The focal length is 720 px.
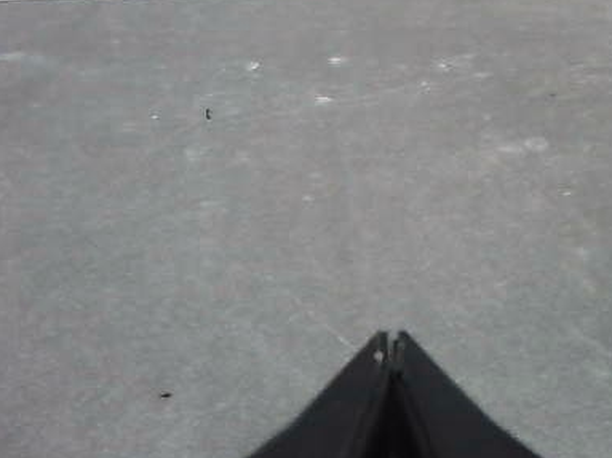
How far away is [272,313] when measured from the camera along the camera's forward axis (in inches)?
12.56

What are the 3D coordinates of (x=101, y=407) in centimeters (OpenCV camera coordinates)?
(-7.5, 6.6, 28.3)

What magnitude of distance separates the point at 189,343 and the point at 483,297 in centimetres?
12.7

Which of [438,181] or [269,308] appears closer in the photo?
[269,308]

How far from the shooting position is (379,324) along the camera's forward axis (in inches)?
12.08

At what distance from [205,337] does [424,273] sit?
10.1 cm

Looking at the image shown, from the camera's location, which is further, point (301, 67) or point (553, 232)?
point (301, 67)

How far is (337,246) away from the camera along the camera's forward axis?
0.356 metres

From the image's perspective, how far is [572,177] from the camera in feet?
1.288

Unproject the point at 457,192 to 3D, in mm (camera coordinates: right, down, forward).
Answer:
(82, -20, 388)

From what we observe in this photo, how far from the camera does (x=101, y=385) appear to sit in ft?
0.958

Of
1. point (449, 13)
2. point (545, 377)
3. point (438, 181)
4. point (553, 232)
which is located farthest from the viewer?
point (449, 13)

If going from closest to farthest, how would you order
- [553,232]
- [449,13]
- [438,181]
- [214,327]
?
[214,327], [553,232], [438,181], [449,13]

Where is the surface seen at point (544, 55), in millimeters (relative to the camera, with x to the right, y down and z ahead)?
(184, -135, 543)

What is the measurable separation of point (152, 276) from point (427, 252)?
0.423ft

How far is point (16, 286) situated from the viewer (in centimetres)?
34.9

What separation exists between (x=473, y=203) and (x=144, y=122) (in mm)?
227

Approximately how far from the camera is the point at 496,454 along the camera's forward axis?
86mm

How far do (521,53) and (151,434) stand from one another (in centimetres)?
41.4

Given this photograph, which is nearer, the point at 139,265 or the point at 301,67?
the point at 139,265

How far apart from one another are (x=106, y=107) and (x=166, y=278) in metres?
0.203

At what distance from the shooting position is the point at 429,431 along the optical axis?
0.092 meters

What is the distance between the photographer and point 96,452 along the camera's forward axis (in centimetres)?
26.6
